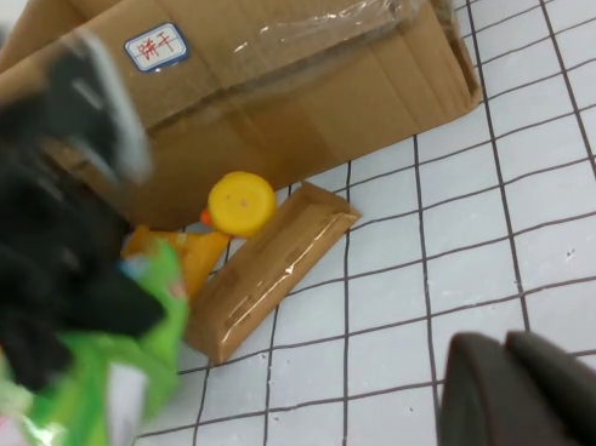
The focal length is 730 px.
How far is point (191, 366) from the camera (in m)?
0.48
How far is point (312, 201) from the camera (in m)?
0.49
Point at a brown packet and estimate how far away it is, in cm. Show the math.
Location: (313, 218)
Edge pixels: (192, 347), (334, 195)
Span in pixels = √((334 - 192)² + (347 - 195)²) = 208 px
True span ≈ 13.6 cm
Depth = focal length · true span / span in pixels = 730 · 13.6 / 208 = 47.7 cm
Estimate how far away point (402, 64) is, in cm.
45.0
